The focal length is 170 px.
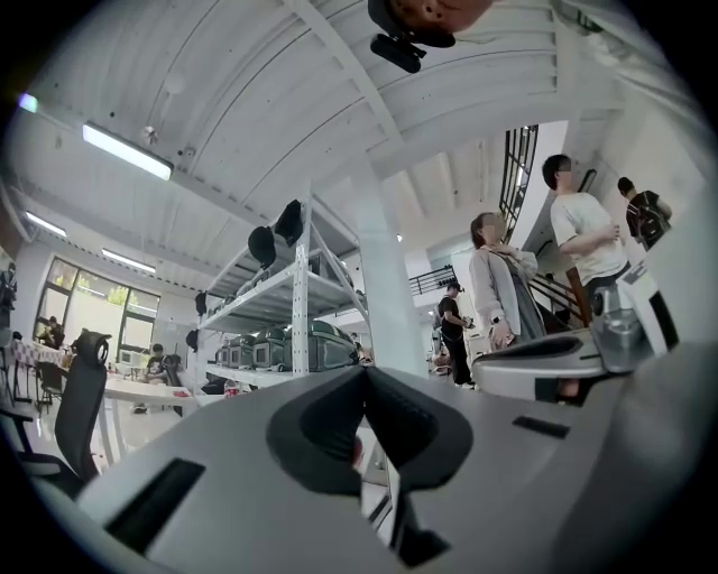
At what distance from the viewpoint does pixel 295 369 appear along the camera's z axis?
0.50 m

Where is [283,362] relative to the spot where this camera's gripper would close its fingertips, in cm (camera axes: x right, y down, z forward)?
(-41.5, 35.1, 68.7)

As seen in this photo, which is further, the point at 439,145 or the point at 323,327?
the point at 439,145

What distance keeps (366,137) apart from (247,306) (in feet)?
6.03

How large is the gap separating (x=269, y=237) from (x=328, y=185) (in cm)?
120.7

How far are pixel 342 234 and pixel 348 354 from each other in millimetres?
775

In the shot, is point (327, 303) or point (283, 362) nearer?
point (283, 362)

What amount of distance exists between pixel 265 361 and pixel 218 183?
6.704 ft

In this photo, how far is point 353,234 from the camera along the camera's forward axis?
1.21 metres

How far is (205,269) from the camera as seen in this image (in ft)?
8.76

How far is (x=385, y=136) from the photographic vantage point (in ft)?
4.43

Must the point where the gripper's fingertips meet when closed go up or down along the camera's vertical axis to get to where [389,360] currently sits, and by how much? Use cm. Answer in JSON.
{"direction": "down", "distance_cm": 32.1}

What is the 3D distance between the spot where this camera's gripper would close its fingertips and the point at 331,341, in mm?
695

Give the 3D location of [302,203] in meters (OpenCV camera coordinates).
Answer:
(-0.297, -0.418, 0.783)

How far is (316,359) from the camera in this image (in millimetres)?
699

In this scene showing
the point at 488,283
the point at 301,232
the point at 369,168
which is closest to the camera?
the point at 301,232

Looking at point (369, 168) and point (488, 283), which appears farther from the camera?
point (369, 168)

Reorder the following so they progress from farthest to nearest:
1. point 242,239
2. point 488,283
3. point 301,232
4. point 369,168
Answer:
point 242,239, point 369,168, point 488,283, point 301,232

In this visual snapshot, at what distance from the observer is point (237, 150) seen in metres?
1.19

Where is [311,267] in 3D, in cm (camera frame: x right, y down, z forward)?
(-27.1, -10.1, 90.0)

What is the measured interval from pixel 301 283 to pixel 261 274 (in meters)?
0.61

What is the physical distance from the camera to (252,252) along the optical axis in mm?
813

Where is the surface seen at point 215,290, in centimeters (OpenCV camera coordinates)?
(-164.9, 5.9, 158.2)

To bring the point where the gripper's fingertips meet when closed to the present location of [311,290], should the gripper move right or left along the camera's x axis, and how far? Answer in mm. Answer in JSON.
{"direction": "left", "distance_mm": 276}

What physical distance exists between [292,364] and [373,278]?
0.64 m

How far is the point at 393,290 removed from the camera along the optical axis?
90.0cm

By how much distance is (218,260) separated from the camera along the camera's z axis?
2.70 meters
